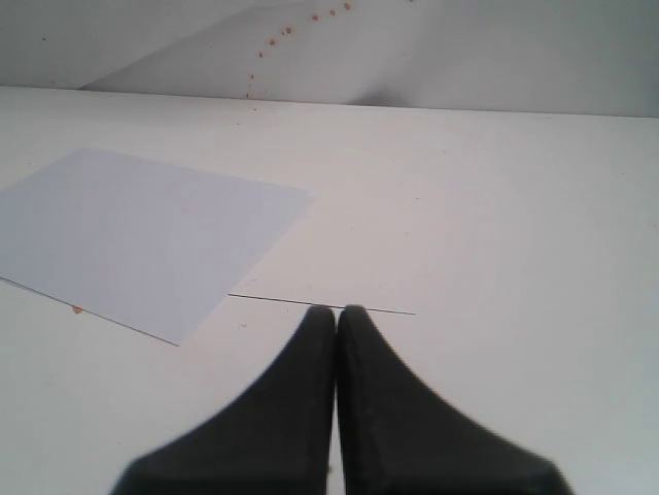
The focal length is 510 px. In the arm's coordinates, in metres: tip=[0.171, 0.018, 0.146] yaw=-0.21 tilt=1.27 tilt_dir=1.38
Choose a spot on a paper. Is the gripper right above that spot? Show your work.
Paper: pixel (138, 241)
Spot straight below the gripper: below the image
Gap right in the image ≈ -0.170 m
Gap up in the image ≈ 0.270 m
Image right, in the arm's axes = (cos(yaw), sin(yaw)) = (cos(-0.21), sin(-0.21)) = (0.978, -0.208)
Image up, in the arm's axes = (-sin(yaw), cos(yaw)) = (0.208, 0.978)
Move = gap right × image right + gap up × image up = -0.170 × (0.978, -0.208) + 0.270 × (0.208, 0.978) = (-0.110, 0.299) m
Goal = tip + move = (0.171, 0.018) + (-0.110, 0.299) = (0.061, 0.317) m
Length of the move = √((-0.110)² + 0.299²) = 0.319 m
Lined up (within 0.02 m)? 0.319 ≥ 0.02, so no
